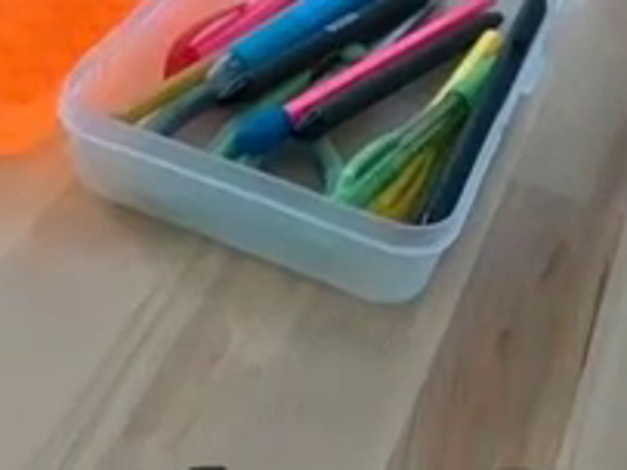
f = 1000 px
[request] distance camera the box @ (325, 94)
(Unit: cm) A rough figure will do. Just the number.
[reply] 36
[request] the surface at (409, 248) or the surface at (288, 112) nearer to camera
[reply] surface at (409, 248)
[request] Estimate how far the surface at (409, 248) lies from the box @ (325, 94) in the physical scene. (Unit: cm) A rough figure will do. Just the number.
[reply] 9
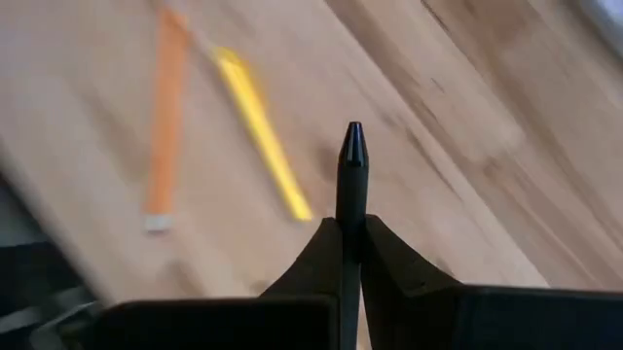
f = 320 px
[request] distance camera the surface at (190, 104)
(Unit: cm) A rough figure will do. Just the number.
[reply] 23
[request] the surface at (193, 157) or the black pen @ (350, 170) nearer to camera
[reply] black pen @ (350, 170)
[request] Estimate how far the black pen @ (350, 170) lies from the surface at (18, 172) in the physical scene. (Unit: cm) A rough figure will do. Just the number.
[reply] 34
